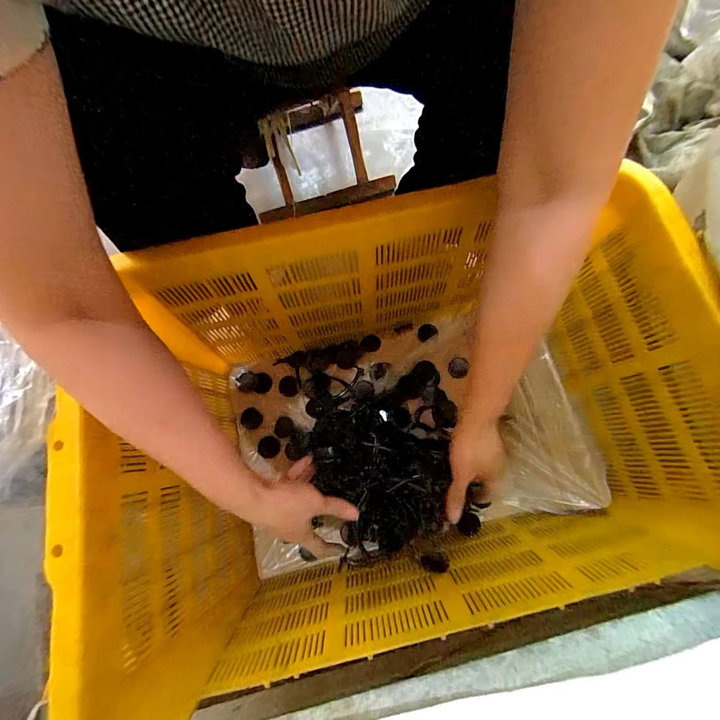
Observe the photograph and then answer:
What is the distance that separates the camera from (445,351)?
21.79 inches

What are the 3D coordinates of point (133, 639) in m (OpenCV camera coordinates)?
(-0.199, 0.245, 0.285)

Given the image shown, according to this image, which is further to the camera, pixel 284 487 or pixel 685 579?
pixel 685 579

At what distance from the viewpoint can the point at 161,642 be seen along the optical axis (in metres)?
0.310

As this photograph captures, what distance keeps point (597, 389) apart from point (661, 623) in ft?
0.830

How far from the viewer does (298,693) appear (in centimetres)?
40.6

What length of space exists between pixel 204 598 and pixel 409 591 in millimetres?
236

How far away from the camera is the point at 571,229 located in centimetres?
25.2

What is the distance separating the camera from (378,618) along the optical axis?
0.340m

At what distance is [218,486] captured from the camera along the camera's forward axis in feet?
0.913

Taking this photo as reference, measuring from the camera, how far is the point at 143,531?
0.325 meters

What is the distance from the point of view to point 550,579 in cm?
34.2

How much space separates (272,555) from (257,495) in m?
0.257

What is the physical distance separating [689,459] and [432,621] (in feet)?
1.056

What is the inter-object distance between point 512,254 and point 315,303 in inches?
9.85

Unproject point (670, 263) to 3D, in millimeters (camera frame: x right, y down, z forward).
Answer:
(322, -100, 337)

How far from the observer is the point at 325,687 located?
40.2 cm

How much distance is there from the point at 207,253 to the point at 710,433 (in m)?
0.545

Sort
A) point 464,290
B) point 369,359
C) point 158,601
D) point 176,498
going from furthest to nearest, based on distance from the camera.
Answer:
point 369,359 > point 464,290 > point 176,498 > point 158,601

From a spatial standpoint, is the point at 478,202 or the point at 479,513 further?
the point at 479,513

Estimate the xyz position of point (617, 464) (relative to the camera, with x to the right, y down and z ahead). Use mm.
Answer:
(342, 138, 431)

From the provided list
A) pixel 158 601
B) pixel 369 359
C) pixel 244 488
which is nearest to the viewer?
pixel 244 488

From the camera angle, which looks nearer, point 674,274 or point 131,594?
point 131,594
